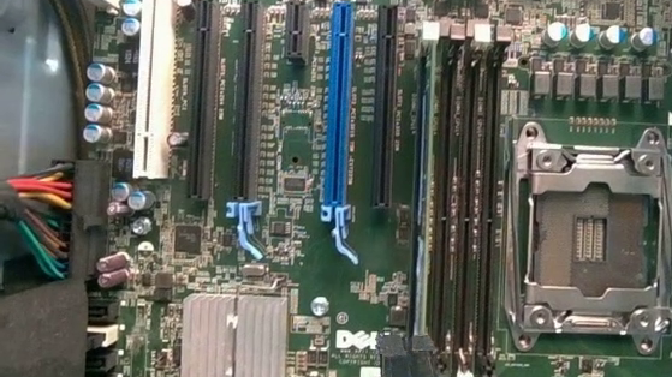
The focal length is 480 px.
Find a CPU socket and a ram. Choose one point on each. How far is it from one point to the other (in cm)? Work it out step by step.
CPU socket: pixel (590, 235), depth ~ 21.5 cm
Ram: pixel (420, 199), depth ~ 20.2 cm
Gap in the image plane ~ 8.1 cm
Depth gap = 21.5 - 20.2 = 1.3 cm
Total distance = sqrt(gap in the image plane**2 + depth gap**2) = sqrt(8.1**2 + 1.3**2) = 8.2 cm
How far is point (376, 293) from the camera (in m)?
0.21
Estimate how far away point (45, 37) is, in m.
0.20
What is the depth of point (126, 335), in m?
0.21
